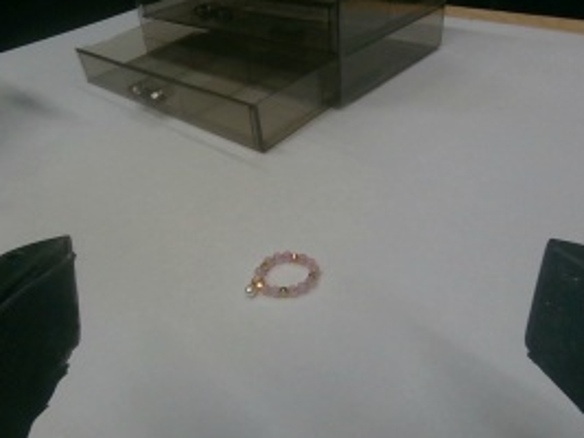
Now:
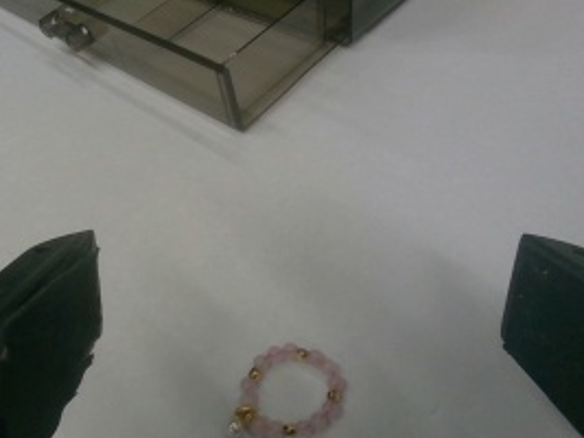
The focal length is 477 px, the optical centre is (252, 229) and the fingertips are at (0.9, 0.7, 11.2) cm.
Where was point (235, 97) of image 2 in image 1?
[260, 127]
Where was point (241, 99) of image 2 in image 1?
[264, 131]
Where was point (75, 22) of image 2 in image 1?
[152, 88]
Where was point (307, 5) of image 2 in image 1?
[311, 78]
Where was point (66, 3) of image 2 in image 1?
[149, 74]
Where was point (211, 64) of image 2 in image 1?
[245, 103]
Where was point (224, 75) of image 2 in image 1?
[254, 111]
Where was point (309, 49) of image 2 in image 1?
[310, 109]
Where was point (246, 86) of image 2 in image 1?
[267, 122]
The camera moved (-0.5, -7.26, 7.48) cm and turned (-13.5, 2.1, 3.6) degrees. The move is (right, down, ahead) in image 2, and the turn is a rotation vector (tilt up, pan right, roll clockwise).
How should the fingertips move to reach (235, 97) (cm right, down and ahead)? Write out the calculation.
In image 1: (260, 127)
Lens distortion: small
Without the rotation = (260, 127) rotated by (13.5, -2.1, -3.6) degrees = (232, 1)
Disparity in y = 1 − 97 = -96 px
Pixels from centre = 1 − 229 = -228 px
Depth = (focal length × move down − pixels from centre × move ahead) / disparity = (477 × (-7.26) − (-228) × 7.48) / (-96) = (-3463.02 − (-1705.44)) / (-96) = -1757.58 / (-96) = 18.3 cm
Right of the camera = (x − centre x) × depth / focal length = (235 − 252) × 18.3 / 477 = -0.7 cm
Down from the camera = (y − centre y) × depth / focal length = (97 − 229) × 18.3 / 477 = -5.1 cm
From the fingertips = (right, down, depth) − fingertips = (-0.7, -5.1, 18.3) − (0.9, 0.7, 11.2) = (-1.6, -5.8, 7.1) cm
Would the fingertips close on that exact spot? no
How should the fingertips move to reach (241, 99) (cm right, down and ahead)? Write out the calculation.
In image 1: (264, 131)
Lens distortion: small
Without the rotation = (264, 131) rotated by (13.5, -2.1, -3.6) degrees = (236, 5)
Disparity in y = 5 − 99 = -94 px
Pixels from centre = 5 − 229 = -224 px
Depth = (focal length × move down − pixels from centre × move ahead) / disparity = (477 × (-7.26) − (-224) × 7.48) / (-94) = (-3463.02 − (-1675.52)) / (-94) = -1787.5 / (-94) = 19.0 cm
Right of the camera = (x − centre x) × depth / focal length = (241 − 252) × 19.0 / 477 = -0.4 cm
Down from the camera = (y − centre y) × depth / focal length = (99 − 229) × 19.0 / 477 = -5.2 cm
From the fingertips = (right, down, depth) − fingertips = (-0.4, -5.2, 19.0) − (0.9, 0.7, 11.2) = (-1.3, -5.9, 7.8) cm
Would the fingertips close on that exact spot? no
